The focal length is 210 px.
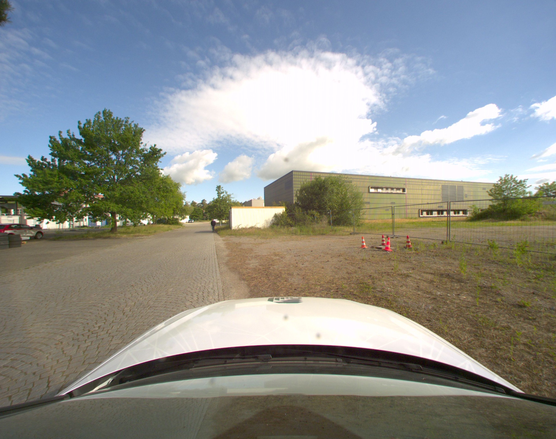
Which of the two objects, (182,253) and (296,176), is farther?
(296,176)

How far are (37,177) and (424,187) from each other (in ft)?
211

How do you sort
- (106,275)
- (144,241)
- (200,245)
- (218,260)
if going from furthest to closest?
(144,241)
(200,245)
(218,260)
(106,275)

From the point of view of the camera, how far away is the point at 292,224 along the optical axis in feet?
75.8

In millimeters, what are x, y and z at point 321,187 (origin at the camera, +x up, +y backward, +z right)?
(3764, -26109, 4974)

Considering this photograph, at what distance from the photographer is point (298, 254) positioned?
8445mm

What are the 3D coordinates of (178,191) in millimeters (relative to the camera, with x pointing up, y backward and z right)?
(5144, -40230, -20057)

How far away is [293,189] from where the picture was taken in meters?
39.9

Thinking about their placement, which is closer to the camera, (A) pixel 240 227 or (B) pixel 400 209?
(A) pixel 240 227

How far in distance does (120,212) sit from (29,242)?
6402 millimetres

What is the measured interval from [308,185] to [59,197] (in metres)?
25.4

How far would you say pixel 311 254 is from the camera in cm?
821

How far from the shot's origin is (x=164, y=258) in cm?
820

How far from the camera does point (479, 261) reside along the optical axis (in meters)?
6.25

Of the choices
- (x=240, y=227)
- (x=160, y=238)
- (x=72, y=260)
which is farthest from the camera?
(x=240, y=227)

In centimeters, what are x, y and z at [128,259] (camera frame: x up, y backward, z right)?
(-160, -813, -599)

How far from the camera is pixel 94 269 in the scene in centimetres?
666

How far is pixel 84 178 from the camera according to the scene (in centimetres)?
1725

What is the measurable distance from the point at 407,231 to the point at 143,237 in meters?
23.5

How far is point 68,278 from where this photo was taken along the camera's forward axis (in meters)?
5.73

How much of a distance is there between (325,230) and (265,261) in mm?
10721

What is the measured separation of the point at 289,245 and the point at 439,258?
6.19 m
